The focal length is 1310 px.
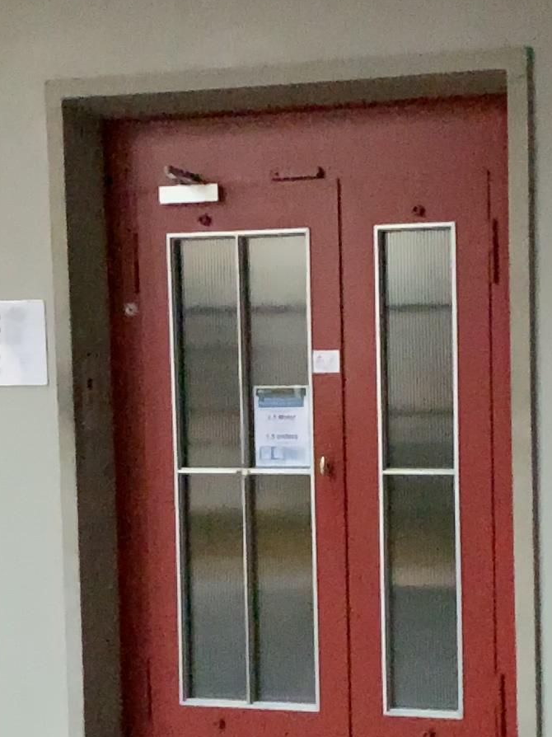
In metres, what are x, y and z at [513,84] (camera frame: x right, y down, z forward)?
(0.77, -0.93, 4.25)

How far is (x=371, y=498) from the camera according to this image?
467 cm

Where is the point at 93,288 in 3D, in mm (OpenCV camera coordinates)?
(-669, -295, 4922)

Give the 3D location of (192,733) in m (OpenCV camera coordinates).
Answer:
(-0.31, 1.35, 4.87)

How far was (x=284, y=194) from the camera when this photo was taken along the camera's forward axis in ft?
15.5

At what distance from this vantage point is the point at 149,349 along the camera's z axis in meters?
4.92

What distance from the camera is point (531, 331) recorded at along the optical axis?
428cm

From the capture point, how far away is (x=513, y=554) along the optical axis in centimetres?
448

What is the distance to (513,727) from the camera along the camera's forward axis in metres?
4.45

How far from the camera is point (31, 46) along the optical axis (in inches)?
187

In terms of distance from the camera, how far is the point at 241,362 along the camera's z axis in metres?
4.81

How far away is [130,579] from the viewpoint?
4.96 metres
